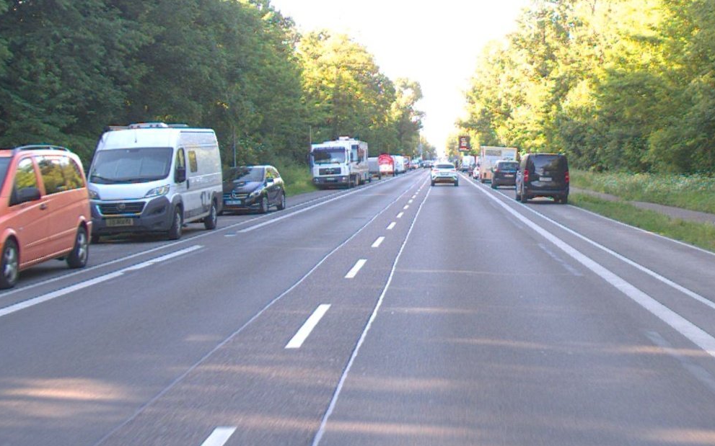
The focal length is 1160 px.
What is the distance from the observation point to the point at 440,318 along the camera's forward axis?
11419 mm

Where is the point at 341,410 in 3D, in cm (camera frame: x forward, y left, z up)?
(736, 9, -111)

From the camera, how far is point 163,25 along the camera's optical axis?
46.4m

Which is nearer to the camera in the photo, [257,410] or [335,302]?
[257,410]

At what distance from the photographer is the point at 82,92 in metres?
38.7

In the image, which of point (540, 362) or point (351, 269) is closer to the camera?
point (540, 362)

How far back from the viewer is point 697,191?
42.0m

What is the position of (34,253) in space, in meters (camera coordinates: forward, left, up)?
(17.16, 4.55, -0.39)

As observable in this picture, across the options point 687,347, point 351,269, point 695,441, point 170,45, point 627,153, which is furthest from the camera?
point 627,153

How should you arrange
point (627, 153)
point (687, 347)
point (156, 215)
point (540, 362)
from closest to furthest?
point (540, 362) < point (687, 347) < point (156, 215) < point (627, 153)

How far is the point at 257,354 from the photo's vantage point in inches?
375

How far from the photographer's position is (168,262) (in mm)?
19672

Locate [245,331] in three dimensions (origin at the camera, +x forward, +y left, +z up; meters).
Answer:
(10.83, 1.01, -0.94)

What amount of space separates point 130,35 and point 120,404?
3633 cm

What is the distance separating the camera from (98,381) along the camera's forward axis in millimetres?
8621

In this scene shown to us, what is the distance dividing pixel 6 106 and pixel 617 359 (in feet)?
108

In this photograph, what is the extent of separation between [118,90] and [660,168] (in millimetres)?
23588

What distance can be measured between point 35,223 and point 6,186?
846 mm

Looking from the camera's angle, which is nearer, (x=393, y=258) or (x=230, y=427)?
(x=230, y=427)

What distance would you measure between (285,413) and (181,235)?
767 inches

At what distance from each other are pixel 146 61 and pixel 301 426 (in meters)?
43.8

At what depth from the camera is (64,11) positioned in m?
39.3

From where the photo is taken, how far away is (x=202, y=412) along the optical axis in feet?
24.3
